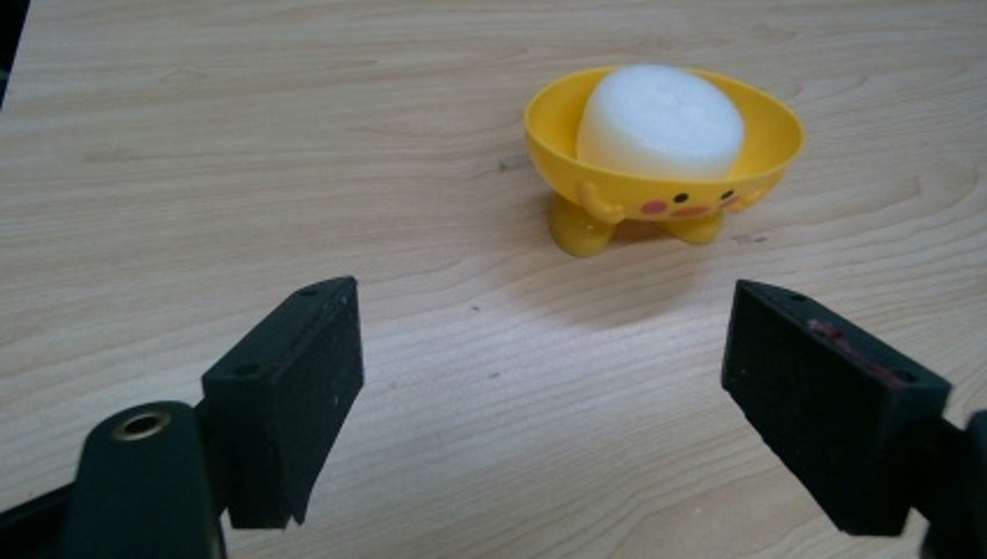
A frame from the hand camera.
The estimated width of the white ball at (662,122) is 6.3 centimetres.
